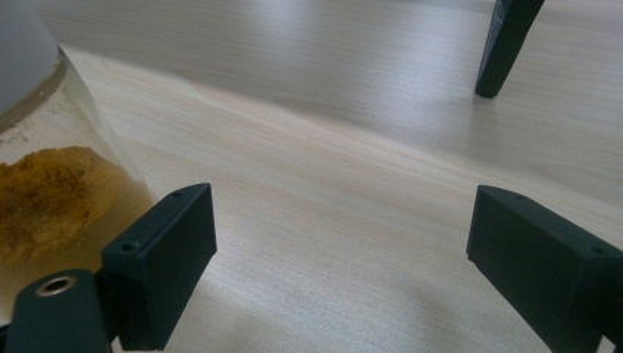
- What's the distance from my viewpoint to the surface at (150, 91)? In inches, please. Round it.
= 11
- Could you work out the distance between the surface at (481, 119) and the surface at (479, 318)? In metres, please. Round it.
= 0.16
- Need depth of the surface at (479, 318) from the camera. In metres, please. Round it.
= 0.15
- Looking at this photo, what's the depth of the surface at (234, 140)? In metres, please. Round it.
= 0.24
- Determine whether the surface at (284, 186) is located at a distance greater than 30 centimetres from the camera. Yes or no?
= no
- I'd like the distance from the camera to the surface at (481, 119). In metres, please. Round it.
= 0.25
